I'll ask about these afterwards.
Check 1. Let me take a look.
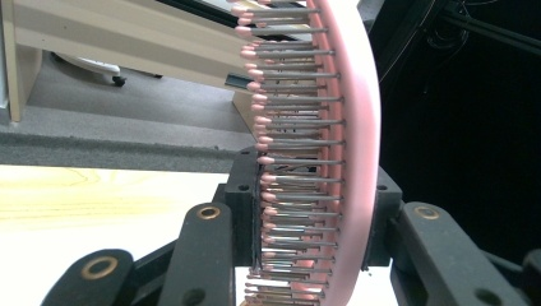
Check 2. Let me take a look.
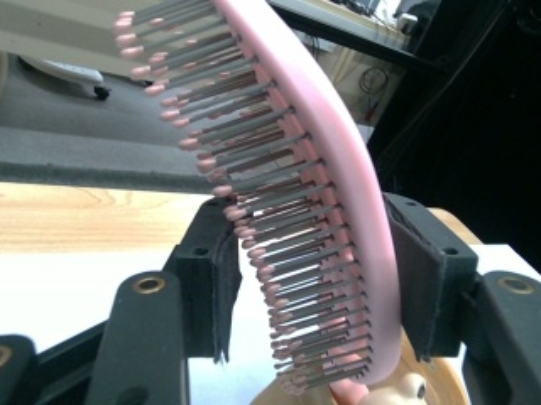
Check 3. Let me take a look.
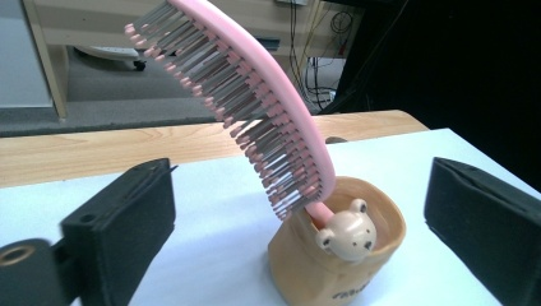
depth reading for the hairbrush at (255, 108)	11 cm
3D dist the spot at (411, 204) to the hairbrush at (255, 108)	29 cm
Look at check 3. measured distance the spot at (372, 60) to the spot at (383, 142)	103 cm
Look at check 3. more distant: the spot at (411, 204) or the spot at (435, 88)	the spot at (435, 88)
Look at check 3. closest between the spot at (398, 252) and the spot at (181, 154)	the spot at (398, 252)
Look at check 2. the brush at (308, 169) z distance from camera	8 cm
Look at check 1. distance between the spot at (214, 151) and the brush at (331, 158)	146 cm
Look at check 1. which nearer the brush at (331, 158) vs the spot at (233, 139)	the brush at (331, 158)
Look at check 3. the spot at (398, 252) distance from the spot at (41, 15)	131 cm
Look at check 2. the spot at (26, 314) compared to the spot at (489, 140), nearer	the spot at (26, 314)
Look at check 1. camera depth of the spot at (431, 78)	130 cm
